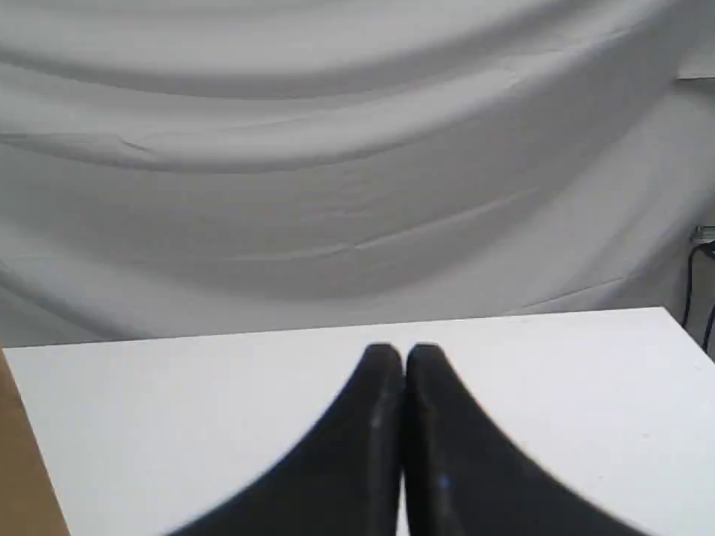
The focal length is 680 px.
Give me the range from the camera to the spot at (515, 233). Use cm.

~119.3 centimeters

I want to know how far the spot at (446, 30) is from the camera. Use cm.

~99.5 centimeters

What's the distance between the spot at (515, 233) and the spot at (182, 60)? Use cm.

~62.3 centimeters

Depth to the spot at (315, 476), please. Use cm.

~7.5 centimeters

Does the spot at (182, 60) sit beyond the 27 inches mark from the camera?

Yep

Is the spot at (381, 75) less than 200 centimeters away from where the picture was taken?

Yep

